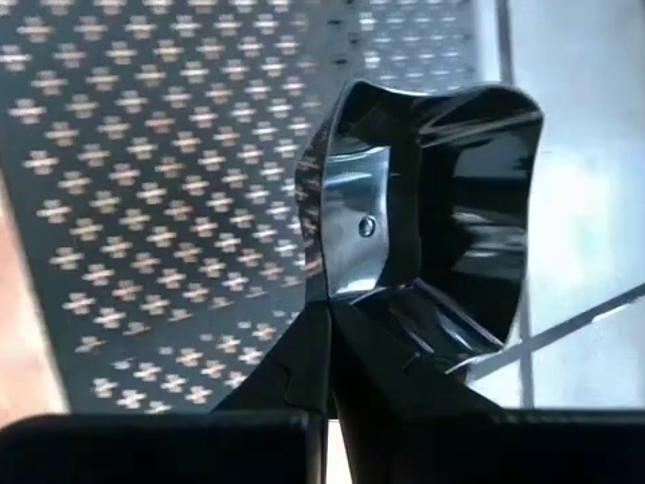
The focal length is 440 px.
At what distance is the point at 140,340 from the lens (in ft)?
0.506

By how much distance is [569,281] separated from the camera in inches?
72.24

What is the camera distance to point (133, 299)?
15.1 centimetres

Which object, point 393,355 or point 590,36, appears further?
point 590,36

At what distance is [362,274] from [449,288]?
30mm

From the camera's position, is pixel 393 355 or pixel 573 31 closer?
pixel 393 355

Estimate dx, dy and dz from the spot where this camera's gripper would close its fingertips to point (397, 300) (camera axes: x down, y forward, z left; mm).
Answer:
(1, 35, -22)

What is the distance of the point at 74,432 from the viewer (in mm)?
33

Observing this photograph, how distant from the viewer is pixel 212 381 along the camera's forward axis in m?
0.170

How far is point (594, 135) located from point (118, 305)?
2.097 metres

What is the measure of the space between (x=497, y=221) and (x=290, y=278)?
83mm

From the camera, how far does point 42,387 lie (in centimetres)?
24.9

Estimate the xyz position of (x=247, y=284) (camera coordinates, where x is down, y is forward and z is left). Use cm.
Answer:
(1.7, 17.4, 3.0)

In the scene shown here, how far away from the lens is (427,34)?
205 millimetres

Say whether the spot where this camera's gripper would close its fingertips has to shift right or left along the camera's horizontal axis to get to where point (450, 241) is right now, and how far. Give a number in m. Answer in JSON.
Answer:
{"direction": "right", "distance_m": 0.040}

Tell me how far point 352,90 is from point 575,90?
1977 mm

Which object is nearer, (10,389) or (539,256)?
(10,389)

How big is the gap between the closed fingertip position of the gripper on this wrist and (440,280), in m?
0.054

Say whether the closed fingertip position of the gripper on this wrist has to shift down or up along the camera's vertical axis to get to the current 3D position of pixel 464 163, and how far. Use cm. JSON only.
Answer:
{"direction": "up", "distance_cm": 4.3}

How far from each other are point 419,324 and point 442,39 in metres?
0.143

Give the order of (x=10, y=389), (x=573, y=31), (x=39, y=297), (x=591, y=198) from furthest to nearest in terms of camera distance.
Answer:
(x=591, y=198) > (x=573, y=31) > (x=10, y=389) > (x=39, y=297)

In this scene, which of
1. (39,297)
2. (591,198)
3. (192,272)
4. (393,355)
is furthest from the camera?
(591,198)

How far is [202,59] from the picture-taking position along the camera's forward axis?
0.155 metres

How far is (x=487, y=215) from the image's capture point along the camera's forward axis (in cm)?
14.3

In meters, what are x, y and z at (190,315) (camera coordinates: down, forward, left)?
(0.028, 0.163, 0.051)

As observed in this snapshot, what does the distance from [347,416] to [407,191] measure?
0.083 m

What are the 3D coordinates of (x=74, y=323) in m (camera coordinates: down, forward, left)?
(0.028, 0.142, 0.085)
